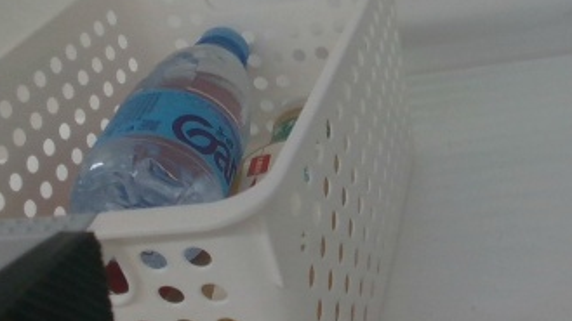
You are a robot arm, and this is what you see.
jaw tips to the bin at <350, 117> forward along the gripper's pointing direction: 18.7 centimetres.
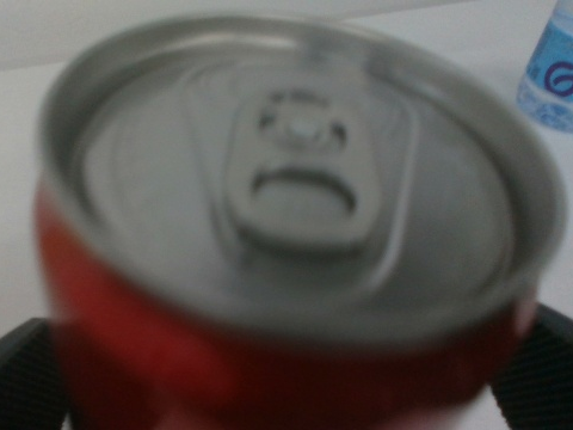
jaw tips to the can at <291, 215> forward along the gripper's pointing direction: 18.8 centimetres.
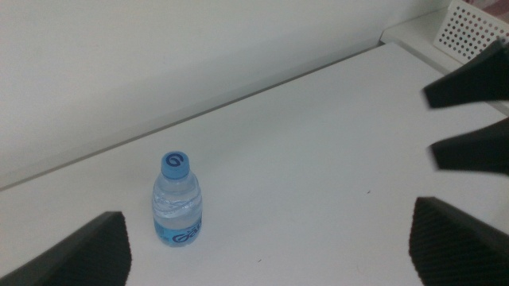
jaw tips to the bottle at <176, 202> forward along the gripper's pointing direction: 29.3 centimetres.
